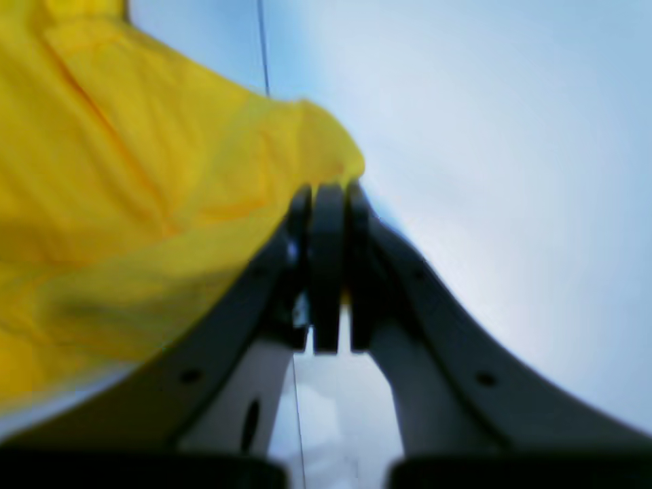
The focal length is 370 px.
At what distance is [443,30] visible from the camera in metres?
0.22

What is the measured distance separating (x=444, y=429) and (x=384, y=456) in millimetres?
215

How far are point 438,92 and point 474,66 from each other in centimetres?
2.5

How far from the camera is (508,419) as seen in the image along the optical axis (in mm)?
49

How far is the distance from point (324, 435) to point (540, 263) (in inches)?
7.01

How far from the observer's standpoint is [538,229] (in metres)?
0.22

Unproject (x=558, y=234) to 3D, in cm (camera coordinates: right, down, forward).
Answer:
(14.1, -0.6, 22.1)

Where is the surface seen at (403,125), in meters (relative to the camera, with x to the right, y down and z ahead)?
(0.047, -0.072, 0.223)

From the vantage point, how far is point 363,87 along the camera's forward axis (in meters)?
0.22

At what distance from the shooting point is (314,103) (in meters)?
0.23

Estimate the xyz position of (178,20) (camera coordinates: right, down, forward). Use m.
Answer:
(-0.091, -0.139, 0.232)

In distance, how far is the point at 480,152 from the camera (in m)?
0.22

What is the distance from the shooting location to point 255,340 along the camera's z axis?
0.226 ft

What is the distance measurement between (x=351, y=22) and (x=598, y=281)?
21.6 cm

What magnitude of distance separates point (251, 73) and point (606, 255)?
24.3 cm

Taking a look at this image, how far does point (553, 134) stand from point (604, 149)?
0.102ft

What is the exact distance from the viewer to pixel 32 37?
0.656 feet

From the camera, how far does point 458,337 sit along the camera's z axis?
0.07 metres
